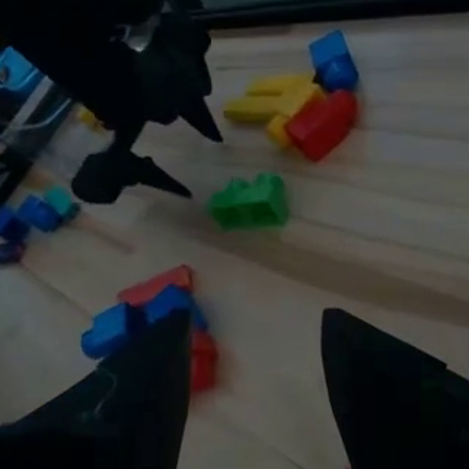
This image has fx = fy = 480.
If the screen darkens row by row starting at the bottom, which of the yellow brick at pixel (x=251, y=109) or the orange block at pixel (x=142, y=293) goes dark first?
The orange block.
If you listed the objects in the order a Hebrew reader scans a line, which comes first, the orange block at pixel (x=142, y=293) or the yellow brick at pixel (x=251, y=109)?
The yellow brick.
If every pixel's x is replaced by image width minus x, does the orange block at pixel (x=142, y=293) then sit to the right or left of the yellow brick at pixel (x=251, y=109)?
Right.
